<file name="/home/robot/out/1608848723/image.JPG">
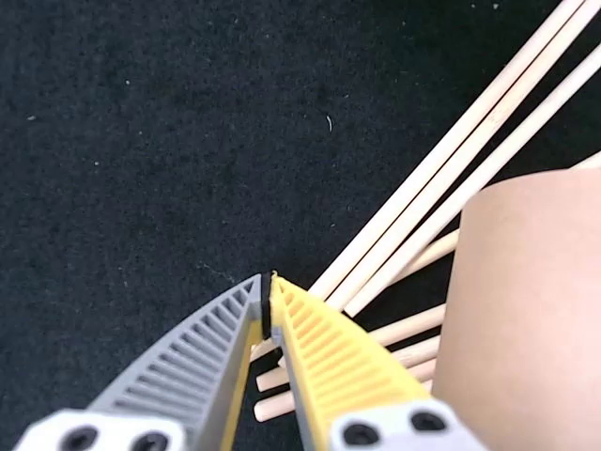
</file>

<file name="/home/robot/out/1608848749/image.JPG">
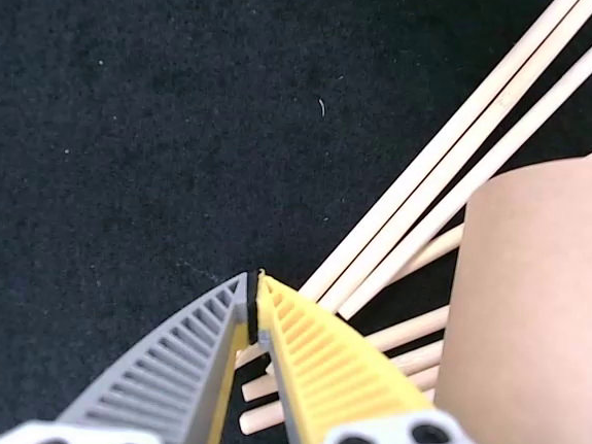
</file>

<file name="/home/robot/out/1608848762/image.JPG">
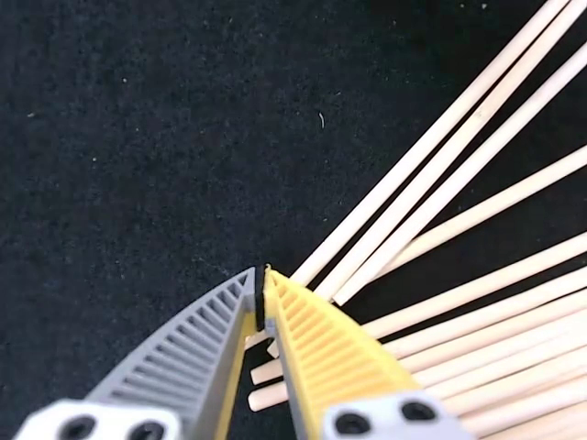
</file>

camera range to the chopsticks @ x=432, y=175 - 5.3 inches
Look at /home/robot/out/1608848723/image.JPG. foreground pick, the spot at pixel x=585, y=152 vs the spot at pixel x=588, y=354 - The spot at pixel x=588, y=354
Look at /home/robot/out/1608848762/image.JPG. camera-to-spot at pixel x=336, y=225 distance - 5.4 inches
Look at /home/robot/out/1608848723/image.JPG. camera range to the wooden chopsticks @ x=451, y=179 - 5.3 inches
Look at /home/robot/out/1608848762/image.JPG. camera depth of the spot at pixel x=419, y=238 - 5.4 inches
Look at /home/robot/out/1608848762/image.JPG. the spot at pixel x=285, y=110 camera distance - 5.5 inches
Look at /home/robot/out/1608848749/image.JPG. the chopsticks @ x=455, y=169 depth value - 5.4 inches
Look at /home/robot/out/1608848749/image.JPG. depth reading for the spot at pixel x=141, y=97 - 5.3 inches
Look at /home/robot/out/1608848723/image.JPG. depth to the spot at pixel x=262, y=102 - 5.5 inches
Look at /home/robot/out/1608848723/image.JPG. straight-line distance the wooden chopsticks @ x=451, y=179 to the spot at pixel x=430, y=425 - 3.2 inches
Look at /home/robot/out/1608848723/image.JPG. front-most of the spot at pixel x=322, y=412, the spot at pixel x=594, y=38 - The spot at pixel x=322, y=412
